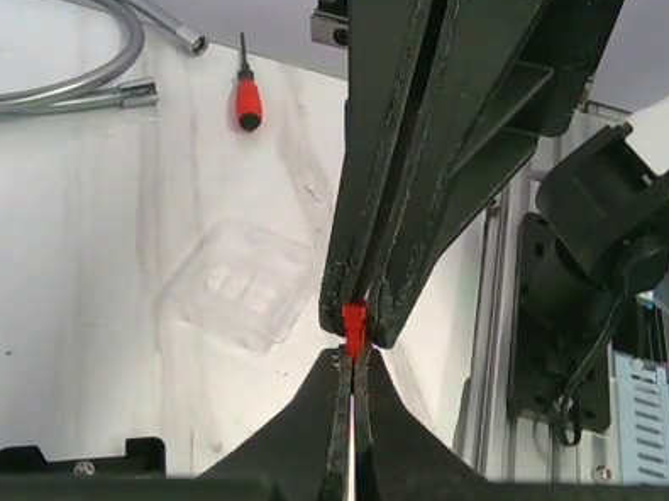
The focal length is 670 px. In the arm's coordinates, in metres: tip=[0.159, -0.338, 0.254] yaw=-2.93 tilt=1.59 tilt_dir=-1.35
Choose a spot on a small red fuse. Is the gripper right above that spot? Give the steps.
Small red fuse: at (353, 329)
Where the gripper would land: (324, 357)
Gap right in the image ≈ 0.003 m
Gap up in the image ≈ -0.004 m
Image right, in the arm's axes = (cos(yaw), sin(yaw)) = (cos(-2.93), sin(-2.93)) = (-0.978, -0.210)
Image up, in the arm's axes = (-sin(yaw), cos(yaw)) = (0.210, -0.978)
Move = gap right × image right + gap up × image up = 0.003 × (-0.978, -0.210) + (-0.004) × (0.210, -0.978) = (-0.004, 0.003) m
Goal = tip + move = (0.159, -0.338) + (-0.004, 0.003) = (0.155, -0.335) m
Length of the move = √((-0.004)² + 0.003²) = 0.005 m
Lined up (within 0.02 m)? 0.005 < 0.02, so yes
